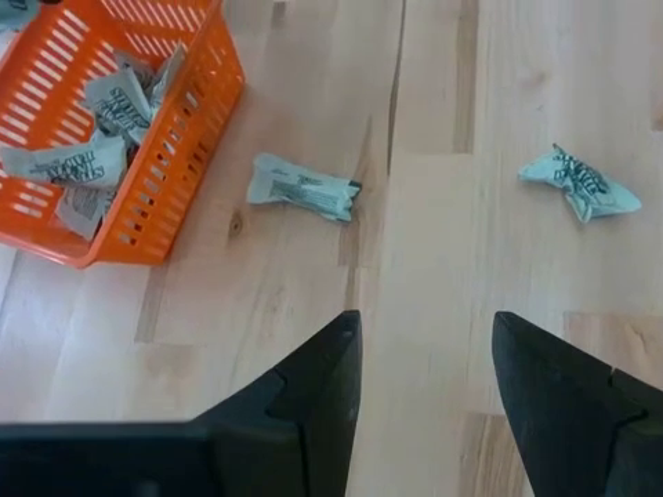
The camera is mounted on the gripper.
in my own camera frame should I move up or down so I'm pointing straight at the basket near column 29, row 115
Options: down | up
up
Is the gripper pointing at the packet near column 287, row 181 tightly enough, meaning within 1 in?
Options: No | Yes
No
Relative to the hand, does the basket near column 29, row 115 fall on the left or right?
Options: left | right
left
